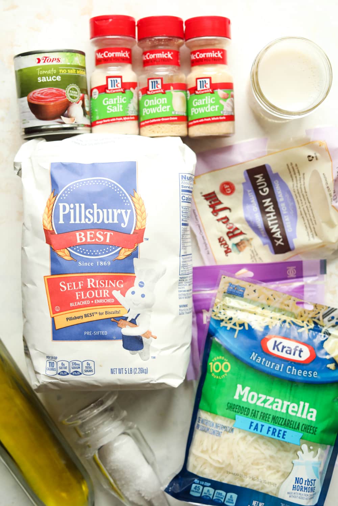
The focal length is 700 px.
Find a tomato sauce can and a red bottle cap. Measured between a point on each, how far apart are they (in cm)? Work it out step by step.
Tomato sauce can: pixel (52, 92), depth ≈ 61.7 cm
Red bottle cap: pixel (160, 27), depth ≈ 63.2 cm
Offset in the image plane ≈ 11.4 cm
Depth offset = 63.2 - 61.7 = 1.5 cm
Total distance = √(offset in the image plane² + depth offset²) = √(11.4² + 1.5²) = 11.5 cm
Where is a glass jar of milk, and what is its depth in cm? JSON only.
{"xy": [289, 79], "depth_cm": 65.6}
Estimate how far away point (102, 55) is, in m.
0.64
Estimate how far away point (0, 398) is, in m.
0.63
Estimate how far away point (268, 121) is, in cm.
69.2
